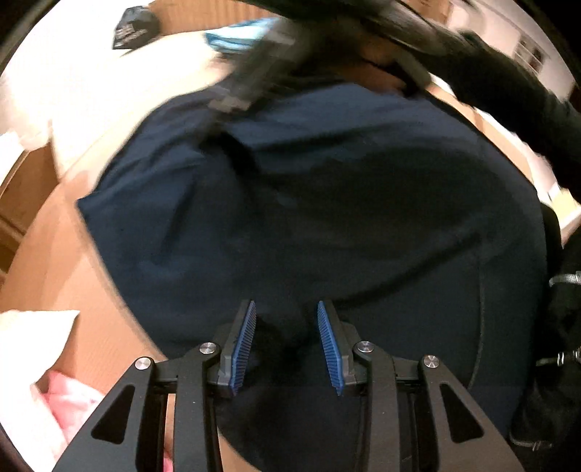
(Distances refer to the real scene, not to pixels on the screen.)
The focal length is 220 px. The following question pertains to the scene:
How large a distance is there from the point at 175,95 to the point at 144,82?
0.198 metres

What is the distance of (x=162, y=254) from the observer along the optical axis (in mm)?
164

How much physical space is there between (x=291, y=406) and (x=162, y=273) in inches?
5.39

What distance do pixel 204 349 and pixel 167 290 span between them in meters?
0.097

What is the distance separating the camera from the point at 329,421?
11.3 cm

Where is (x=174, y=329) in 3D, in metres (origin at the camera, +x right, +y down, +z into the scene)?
(-0.082, 0.061, 0.138)

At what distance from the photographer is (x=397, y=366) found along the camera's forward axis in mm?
70

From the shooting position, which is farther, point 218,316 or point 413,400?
point 218,316

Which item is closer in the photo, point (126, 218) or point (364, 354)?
point (364, 354)

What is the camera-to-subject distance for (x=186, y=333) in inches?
5.41

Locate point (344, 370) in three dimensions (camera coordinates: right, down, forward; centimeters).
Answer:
(2.0, 4.4, 6.8)

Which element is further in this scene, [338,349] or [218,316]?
[218,316]

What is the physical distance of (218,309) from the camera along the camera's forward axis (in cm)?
14.7

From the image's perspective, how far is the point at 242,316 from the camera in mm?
101

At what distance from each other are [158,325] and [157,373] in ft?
0.294

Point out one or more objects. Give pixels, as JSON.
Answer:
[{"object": "navy shirt", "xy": [327, 203]}]

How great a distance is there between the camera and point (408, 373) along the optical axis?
0.066 meters

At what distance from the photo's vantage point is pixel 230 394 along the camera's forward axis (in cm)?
6.4
